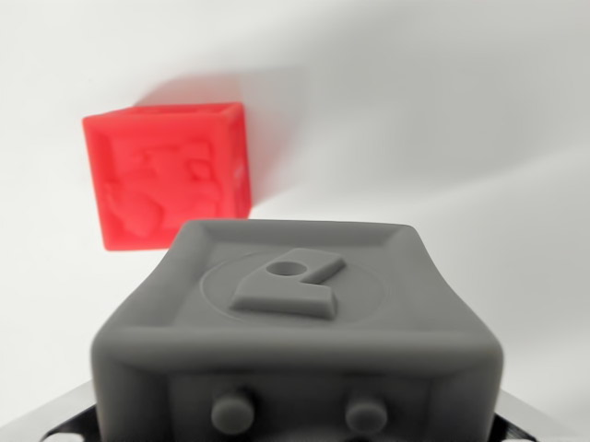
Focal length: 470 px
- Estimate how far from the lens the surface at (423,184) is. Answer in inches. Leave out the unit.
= 9.3
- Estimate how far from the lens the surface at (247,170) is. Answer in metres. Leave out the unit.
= 0.228
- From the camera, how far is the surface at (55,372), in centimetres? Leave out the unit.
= 26.8
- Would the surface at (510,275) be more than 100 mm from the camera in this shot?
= yes
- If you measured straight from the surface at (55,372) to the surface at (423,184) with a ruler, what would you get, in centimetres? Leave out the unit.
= 22.9
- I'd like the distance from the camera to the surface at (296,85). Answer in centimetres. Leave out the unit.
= 22.1
